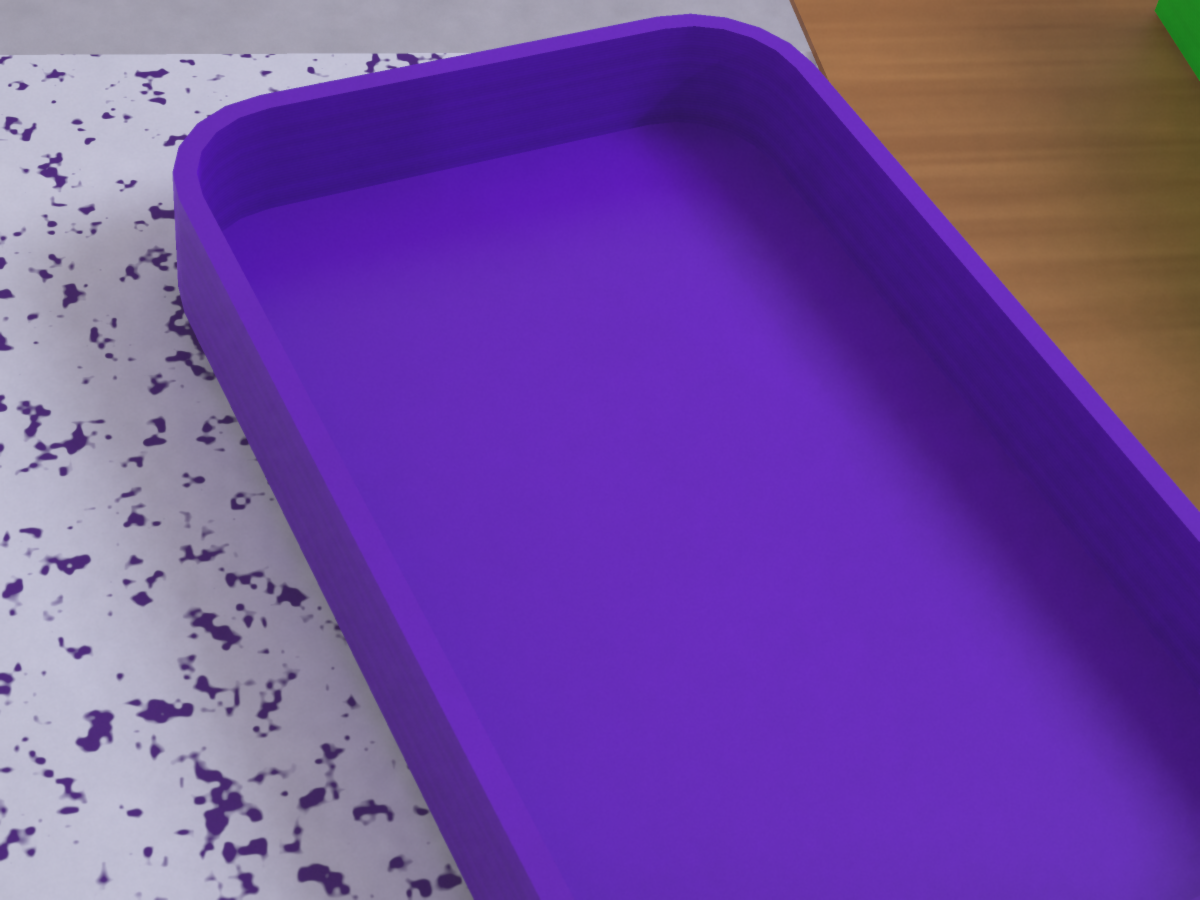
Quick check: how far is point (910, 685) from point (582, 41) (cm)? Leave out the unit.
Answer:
14.1
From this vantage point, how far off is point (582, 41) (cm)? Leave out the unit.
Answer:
37.2
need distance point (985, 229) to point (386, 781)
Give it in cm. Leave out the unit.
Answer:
17.5
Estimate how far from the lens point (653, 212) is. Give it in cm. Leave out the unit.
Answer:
37.7
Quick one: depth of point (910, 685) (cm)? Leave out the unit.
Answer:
30.8
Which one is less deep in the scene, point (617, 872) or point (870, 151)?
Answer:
point (617, 872)
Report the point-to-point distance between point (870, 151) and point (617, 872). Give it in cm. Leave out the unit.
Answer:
14.8
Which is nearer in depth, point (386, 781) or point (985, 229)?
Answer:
point (386, 781)
